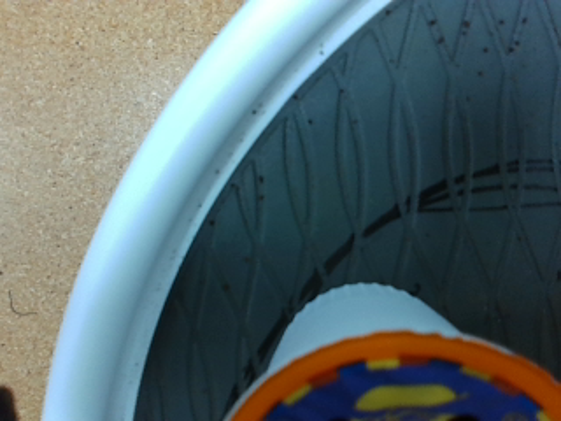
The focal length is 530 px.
**How far is the spot at pixel [151, 360] from the spot at pixel [195, 344]? Measure in cm. Tell me briefly.**
Roughly 1.0 cm.

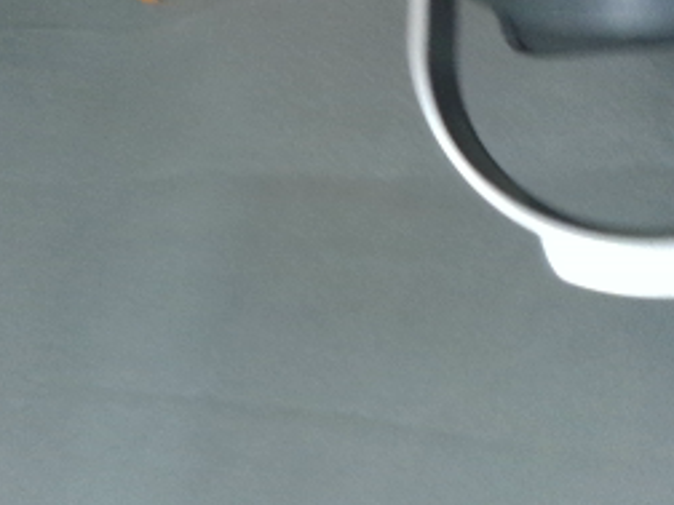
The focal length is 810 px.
**How far is the spot at pixel [183, 70] from the spot at pixel [78, 265]? Measure in cm. Tell me briefly.**
Roughly 14.9 cm.

